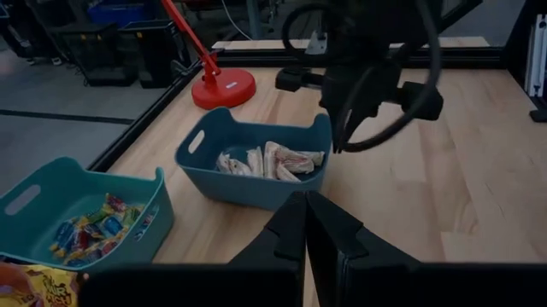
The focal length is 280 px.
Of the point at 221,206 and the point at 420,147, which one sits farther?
the point at 420,147

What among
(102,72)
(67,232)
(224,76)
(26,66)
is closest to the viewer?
(67,232)

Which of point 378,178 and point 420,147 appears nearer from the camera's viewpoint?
point 378,178

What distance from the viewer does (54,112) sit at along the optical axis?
2.437m

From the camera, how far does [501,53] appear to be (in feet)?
1.930

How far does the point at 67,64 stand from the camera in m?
3.285

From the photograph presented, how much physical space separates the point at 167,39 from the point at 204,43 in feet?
3.217

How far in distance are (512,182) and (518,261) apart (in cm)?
12.6

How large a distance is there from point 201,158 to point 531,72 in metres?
0.622

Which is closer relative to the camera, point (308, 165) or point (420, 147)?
point (308, 165)

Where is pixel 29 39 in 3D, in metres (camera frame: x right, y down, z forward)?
(-2.852, -1.352, 3.182)

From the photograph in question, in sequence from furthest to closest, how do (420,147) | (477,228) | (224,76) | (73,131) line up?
1. (73,131)
2. (224,76)
3. (420,147)
4. (477,228)

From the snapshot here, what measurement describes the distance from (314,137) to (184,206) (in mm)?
221

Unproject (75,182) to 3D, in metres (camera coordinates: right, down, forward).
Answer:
(-0.301, 0.041, 0.414)

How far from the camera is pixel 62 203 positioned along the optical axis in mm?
407

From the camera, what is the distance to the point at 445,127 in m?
0.470

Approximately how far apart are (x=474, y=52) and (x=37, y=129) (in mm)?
2942

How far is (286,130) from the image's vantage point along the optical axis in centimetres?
44.0

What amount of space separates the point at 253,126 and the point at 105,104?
8.280ft

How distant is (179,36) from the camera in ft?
7.684

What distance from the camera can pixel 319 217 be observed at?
0.081 metres

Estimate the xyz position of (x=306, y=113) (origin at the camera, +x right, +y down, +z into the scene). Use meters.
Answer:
(0.061, -0.083, 0.546)

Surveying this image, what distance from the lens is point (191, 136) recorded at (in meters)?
0.400
